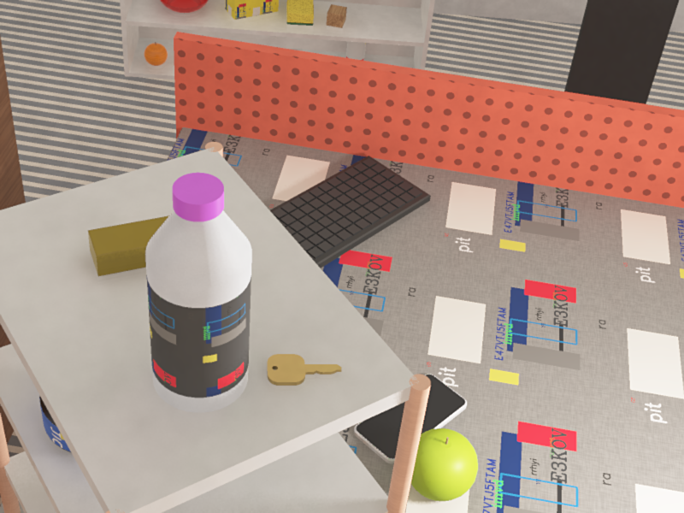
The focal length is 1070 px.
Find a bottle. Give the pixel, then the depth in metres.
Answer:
[199, 299], 0.638 metres

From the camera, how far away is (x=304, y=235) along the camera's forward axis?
151.9 centimetres

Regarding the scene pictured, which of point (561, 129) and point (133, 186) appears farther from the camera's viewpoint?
point (561, 129)

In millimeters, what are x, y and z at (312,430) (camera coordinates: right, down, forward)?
(-19, 114, 704)

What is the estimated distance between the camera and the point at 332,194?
159.3cm

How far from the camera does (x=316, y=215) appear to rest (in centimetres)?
155.5

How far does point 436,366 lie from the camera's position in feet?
4.512

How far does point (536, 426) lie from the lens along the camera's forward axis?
1.314 m

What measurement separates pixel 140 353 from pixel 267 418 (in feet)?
0.341

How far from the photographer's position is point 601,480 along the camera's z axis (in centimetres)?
126.1

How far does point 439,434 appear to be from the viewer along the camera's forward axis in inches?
47.20

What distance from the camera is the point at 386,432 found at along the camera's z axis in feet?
4.195

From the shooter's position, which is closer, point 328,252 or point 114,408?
point 114,408

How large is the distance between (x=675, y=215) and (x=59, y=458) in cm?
110.8

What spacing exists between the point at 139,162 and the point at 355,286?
135.4cm

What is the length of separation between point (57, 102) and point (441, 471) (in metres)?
2.001

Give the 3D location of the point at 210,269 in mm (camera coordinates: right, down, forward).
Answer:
(-77, 8, 632)

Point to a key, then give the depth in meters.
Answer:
(294, 369), 0.737 meters

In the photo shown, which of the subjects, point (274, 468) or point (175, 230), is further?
point (274, 468)
